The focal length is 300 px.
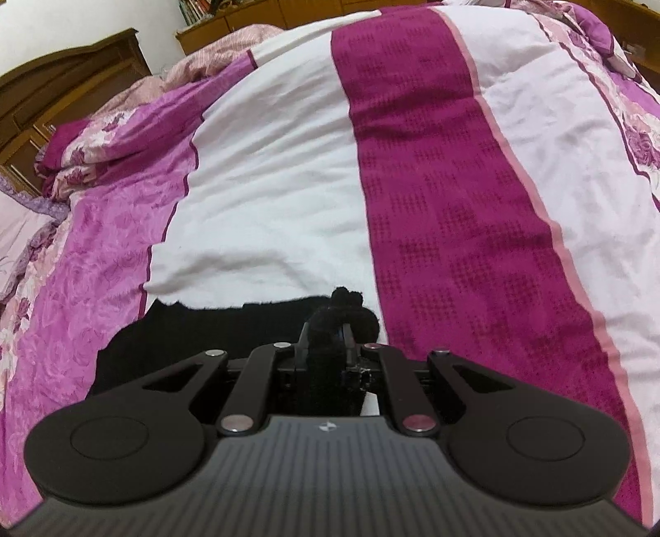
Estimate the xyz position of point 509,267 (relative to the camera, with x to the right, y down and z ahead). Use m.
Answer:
(0.163, 0.008, 0.247)

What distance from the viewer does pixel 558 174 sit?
0.27 metres

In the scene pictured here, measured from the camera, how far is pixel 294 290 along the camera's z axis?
0.981 feet

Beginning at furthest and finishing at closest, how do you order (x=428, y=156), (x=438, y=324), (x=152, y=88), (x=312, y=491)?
(x=152, y=88) > (x=428, y=156) > (x=438, y=324) > (x=312, y=491)

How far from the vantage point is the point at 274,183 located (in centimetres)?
40.2

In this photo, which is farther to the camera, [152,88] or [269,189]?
[152,88]

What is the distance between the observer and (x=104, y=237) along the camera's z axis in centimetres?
48.0

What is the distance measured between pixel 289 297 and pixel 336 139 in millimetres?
231

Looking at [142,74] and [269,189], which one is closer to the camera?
[269,189]

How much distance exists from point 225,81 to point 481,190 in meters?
0.48

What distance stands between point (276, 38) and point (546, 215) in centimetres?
54.8

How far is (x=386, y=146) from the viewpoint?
0.38 meters

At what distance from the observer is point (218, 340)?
0.28 meters

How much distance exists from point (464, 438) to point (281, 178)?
38.9 cm

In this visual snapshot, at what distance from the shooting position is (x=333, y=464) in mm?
47

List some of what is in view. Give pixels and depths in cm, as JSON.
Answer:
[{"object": "bedspread", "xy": [454, 207], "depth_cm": 29.6}, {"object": "black garment", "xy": [197, 331], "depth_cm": 29.8}]

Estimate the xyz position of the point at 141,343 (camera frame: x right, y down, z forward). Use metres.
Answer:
(-0.219, 0.097, 0.303)

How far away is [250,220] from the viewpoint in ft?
1.21
